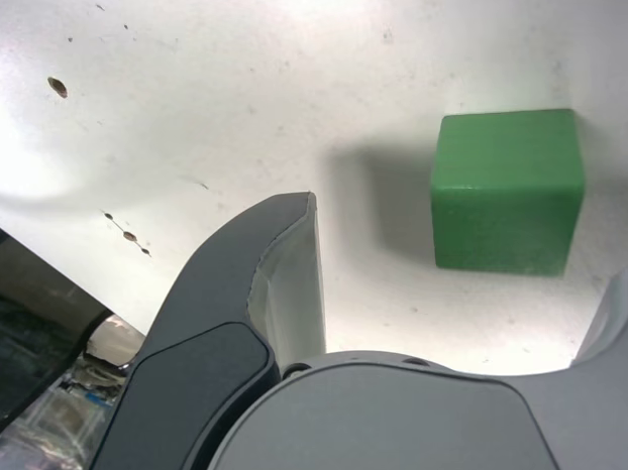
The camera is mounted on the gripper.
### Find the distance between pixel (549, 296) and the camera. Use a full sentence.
The distance from the camera to pixel (549, 296) is 191 mm.

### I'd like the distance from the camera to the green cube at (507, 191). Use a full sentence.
Measured from the camera, the green cube at (507, 191) is 106 mm away.

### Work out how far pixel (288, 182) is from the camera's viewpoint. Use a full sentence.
Along the camera's viewing axis, pixel (288, 182) is 191 mm out.

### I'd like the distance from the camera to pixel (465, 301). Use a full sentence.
Looking through the camera, pixel (465, 301) is about 214 mm away.

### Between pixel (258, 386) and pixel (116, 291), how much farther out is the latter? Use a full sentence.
Measured from the camera, pixel (116, 291) sits behind pixel (258, 386) by 307 mm.

